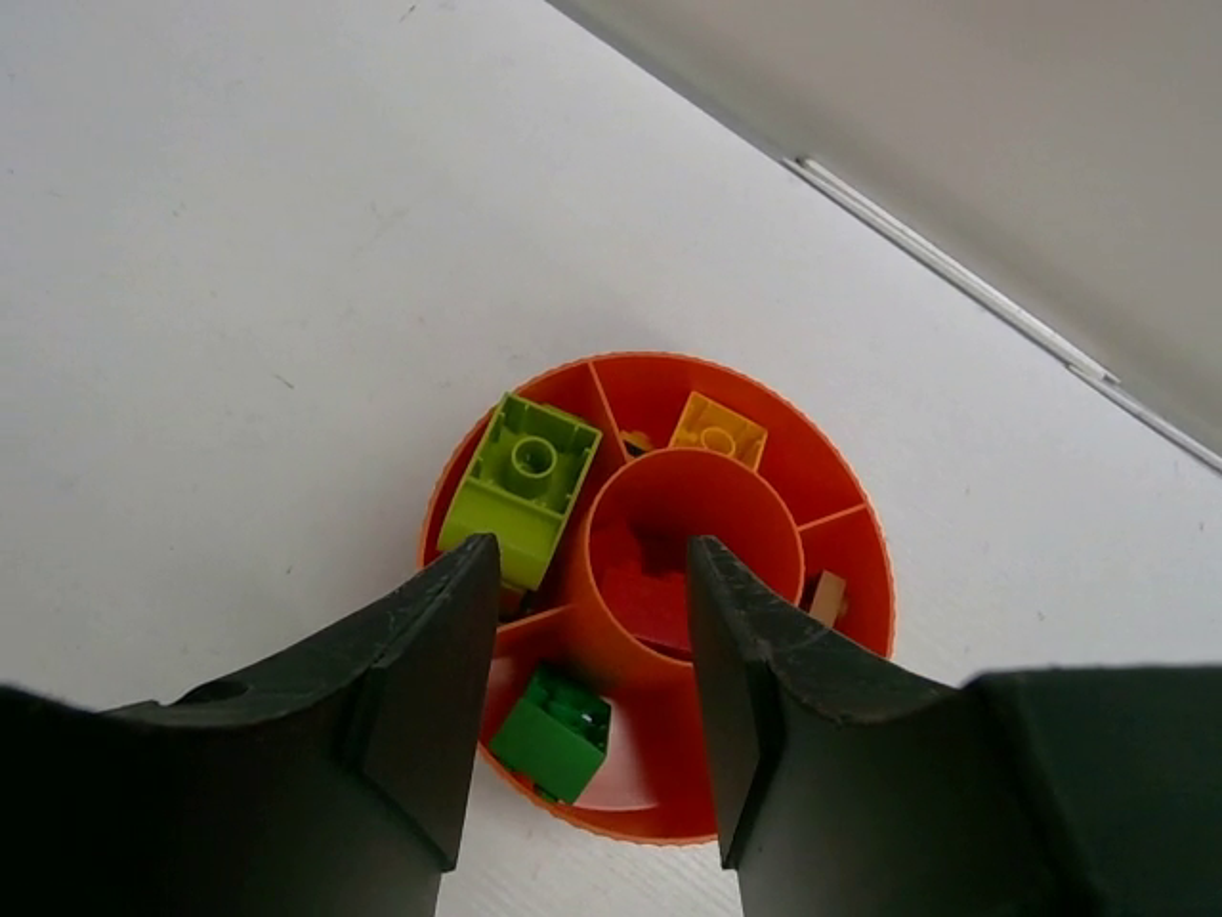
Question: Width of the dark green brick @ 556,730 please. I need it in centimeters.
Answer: 3.0

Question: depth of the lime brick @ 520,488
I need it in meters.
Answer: 0.215

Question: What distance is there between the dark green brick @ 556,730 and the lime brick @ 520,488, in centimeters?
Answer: 7.2

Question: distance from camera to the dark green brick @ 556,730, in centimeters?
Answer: 21.8

